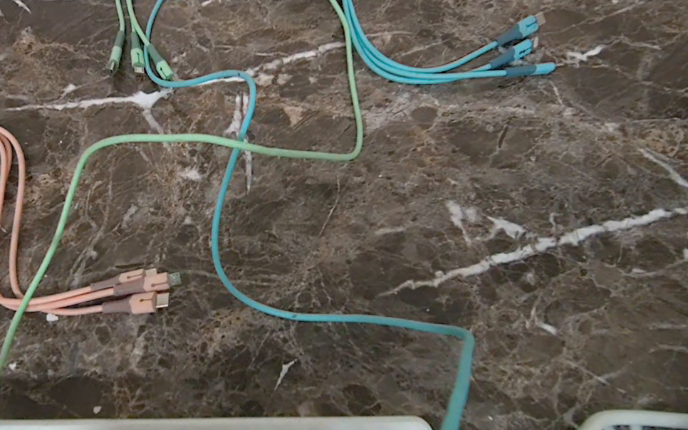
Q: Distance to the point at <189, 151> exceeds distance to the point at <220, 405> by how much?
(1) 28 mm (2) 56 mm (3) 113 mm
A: 2
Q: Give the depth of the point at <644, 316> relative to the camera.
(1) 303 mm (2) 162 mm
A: 1
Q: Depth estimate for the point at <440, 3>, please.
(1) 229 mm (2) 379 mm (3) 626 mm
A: 2
